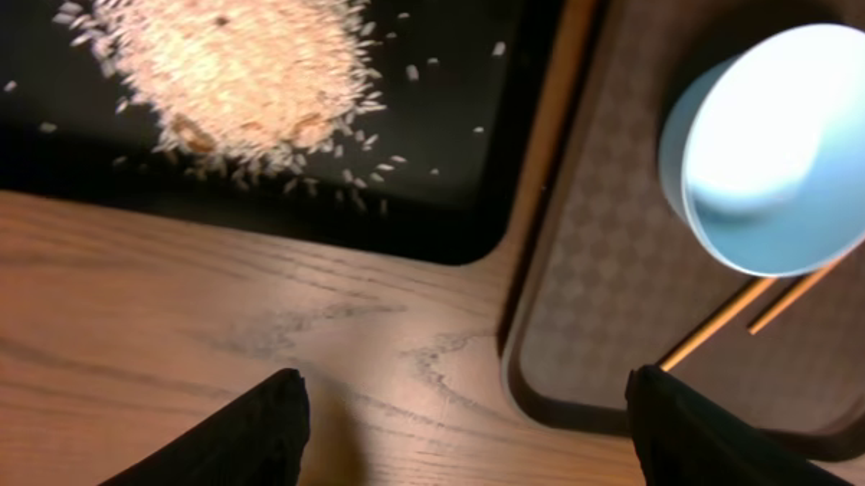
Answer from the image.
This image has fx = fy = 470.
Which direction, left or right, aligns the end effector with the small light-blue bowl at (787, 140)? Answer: Right for the small light-blue bowl at (787, 140).
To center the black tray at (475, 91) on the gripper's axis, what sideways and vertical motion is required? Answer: The alignment correction needed for the black tray at (475, 91) in gripper coordinates is 0.2 inches right and 1.2 inches up.
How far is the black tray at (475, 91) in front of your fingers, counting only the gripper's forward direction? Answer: 6.8 inches in the pointing direction.
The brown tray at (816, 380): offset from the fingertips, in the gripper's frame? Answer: You'd move 9.7 inches right, 6.5 inches down and 6.8 inches forward.
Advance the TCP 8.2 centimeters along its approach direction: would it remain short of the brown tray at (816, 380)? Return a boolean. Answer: True
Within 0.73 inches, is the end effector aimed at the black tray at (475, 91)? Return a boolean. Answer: False
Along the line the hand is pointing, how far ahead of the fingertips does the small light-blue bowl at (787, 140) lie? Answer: Looks like 7.4 inches.
